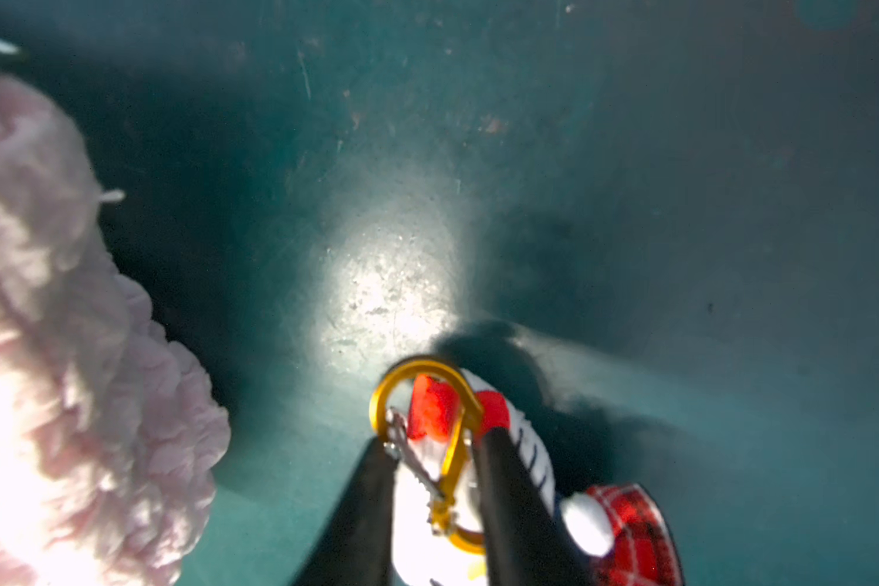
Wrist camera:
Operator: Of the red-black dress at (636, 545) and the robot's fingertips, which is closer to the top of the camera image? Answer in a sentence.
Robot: The robot's fingertips are nearer the top of the camera image than the red-black dress at (636, 545).
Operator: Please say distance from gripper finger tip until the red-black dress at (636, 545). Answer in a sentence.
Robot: The Euclidean distance from the gripper fingertips to the red-black dress at (636, 545) is 6.7 centimetres.
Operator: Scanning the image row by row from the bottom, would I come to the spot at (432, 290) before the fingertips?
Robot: No.
